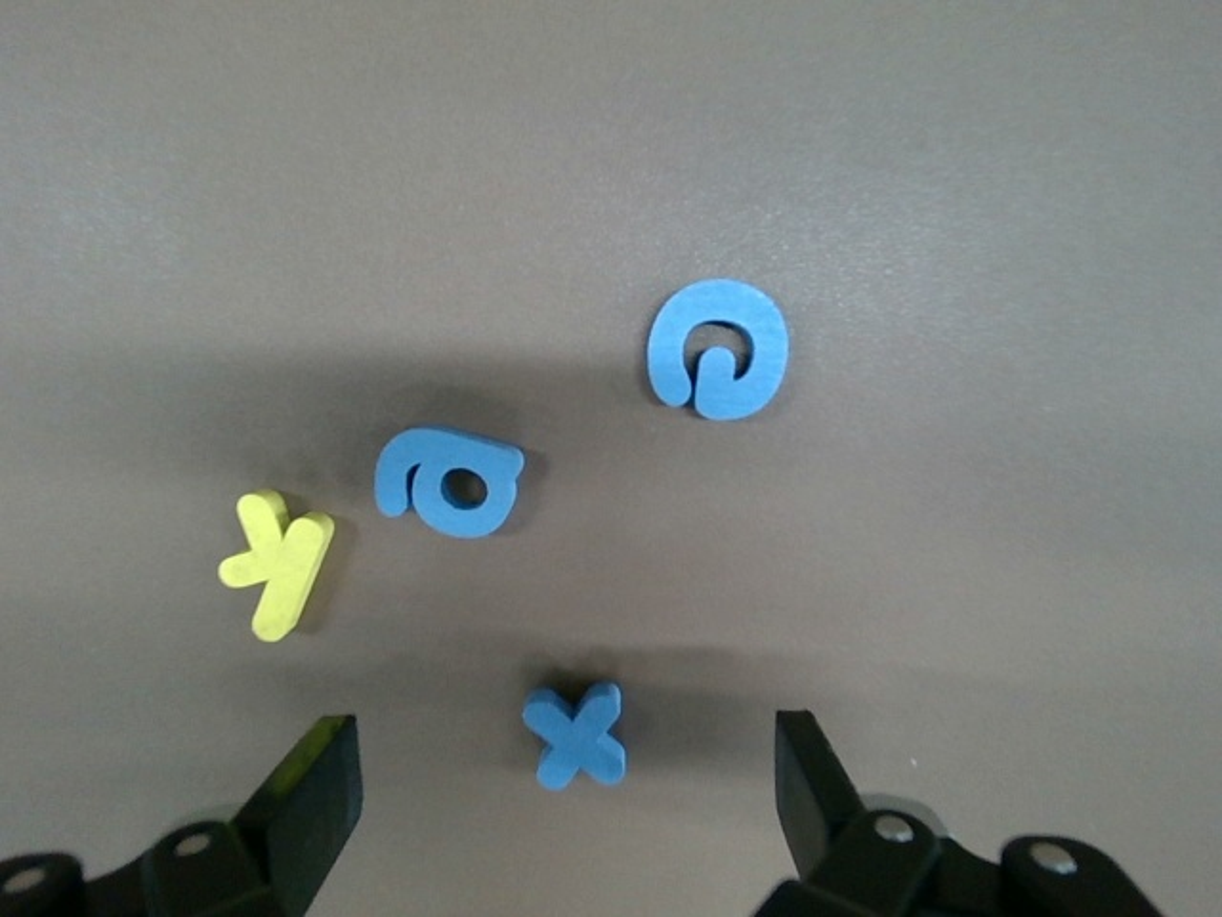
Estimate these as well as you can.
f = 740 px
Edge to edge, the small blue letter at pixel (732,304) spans 3.1 cm.
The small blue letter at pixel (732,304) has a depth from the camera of 16.5 cm.
